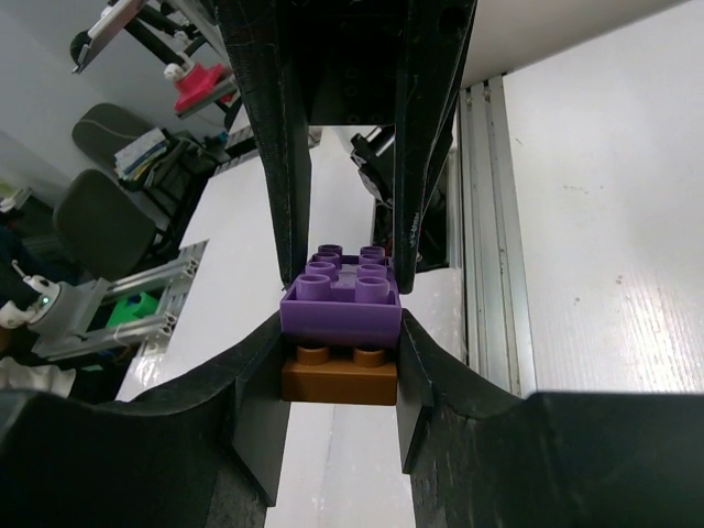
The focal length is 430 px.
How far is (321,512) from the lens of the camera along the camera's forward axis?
1.376 feet

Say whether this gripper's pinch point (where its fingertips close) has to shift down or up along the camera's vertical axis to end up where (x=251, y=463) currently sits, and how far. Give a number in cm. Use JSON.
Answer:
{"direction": "down", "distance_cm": 2.1}

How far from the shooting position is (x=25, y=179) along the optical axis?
94.35 inches

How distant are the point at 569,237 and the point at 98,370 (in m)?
1.046

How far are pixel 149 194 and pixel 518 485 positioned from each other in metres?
2.746

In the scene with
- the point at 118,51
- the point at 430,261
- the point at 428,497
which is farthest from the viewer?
the point at 118,51

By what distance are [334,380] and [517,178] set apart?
1.568 feet

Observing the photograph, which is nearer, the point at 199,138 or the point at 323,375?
the point at 323,375

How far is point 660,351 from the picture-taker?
0.347 m

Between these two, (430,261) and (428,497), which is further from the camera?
(430,261)

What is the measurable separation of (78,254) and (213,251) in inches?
49.07

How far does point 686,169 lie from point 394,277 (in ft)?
1.409

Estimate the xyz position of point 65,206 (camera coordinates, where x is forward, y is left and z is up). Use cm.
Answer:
(166.9, 115.8, 21.4)

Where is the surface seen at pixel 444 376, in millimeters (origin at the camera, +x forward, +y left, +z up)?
(86, -17, -23)

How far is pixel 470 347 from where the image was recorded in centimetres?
44.1

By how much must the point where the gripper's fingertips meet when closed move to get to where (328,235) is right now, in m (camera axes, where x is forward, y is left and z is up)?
(0.504, 0.044, 0.057)

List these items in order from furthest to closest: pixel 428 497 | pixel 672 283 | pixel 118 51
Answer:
pixel 118 51
pixel 672 283
pixel 428 497

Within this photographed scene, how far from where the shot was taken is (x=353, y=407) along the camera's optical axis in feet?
1.525

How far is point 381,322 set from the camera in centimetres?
11.5

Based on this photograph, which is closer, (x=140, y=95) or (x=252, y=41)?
(x=252, y=41)

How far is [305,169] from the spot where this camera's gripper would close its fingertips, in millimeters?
52

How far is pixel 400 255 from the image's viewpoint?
137mm

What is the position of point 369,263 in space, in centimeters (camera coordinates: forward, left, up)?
(14.4, -0.2, -0.1)

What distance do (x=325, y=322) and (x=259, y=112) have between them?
0.065 meters

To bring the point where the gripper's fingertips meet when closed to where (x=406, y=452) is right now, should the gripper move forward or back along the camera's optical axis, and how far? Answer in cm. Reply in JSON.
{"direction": "back", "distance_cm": 5.1}

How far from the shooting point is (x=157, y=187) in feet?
7.991

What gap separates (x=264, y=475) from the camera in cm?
9.7
